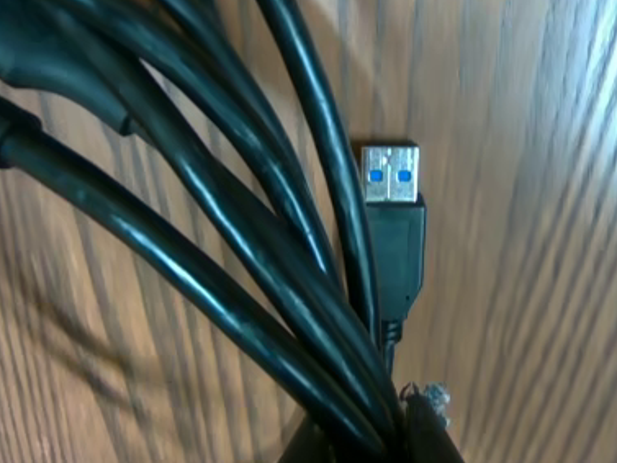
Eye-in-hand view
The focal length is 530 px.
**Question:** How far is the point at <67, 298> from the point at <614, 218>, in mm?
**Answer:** 137 mm.

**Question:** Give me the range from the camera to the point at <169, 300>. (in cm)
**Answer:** 14.3 cm.

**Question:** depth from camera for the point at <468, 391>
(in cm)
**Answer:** 14.2 cm.

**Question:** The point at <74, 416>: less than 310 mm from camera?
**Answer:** Yes.

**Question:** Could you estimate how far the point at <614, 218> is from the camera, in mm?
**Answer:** 113 mm.

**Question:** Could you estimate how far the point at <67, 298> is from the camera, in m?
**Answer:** 0.147 m.

